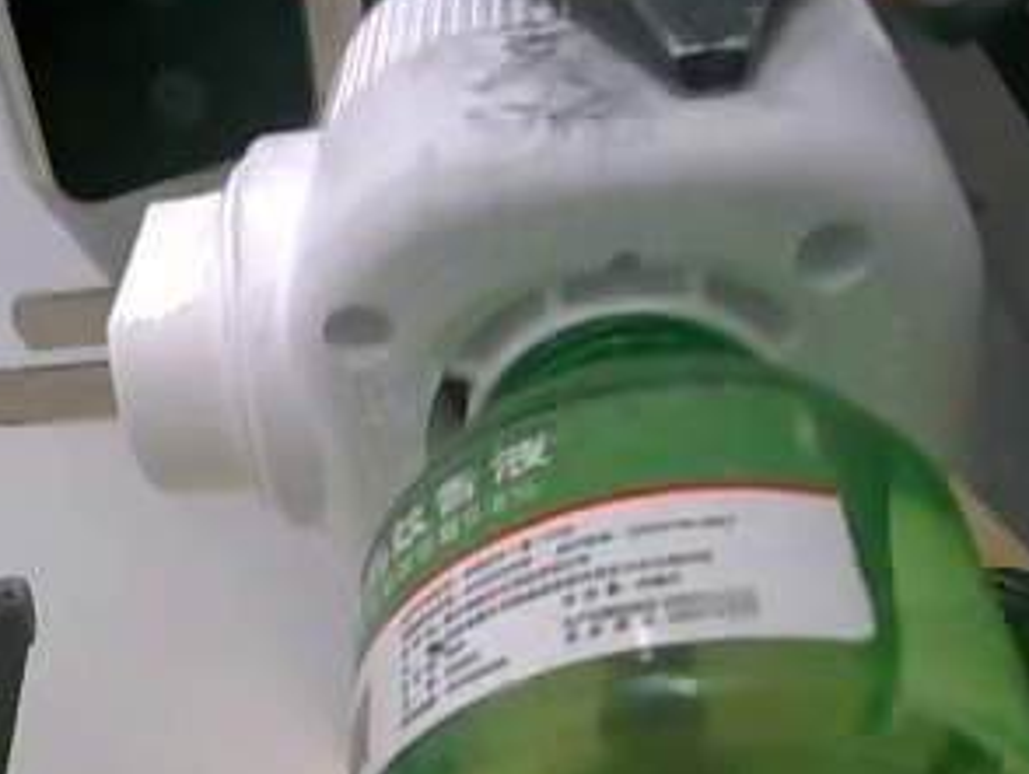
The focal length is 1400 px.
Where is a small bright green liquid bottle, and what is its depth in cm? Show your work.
Position in the image: (705, 772)
Edges: (358, 681), (1023, 681)
Span in pixels = 1023 − 358 = 665 px
Real span ≈ 3.7 cm
Depth = focal length × real span ÷ span in pixels = 1400 × 3.7 ÷ 665 = 7.8 cm
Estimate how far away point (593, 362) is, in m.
0.10
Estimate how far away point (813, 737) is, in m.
0.07
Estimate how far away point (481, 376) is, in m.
0.10
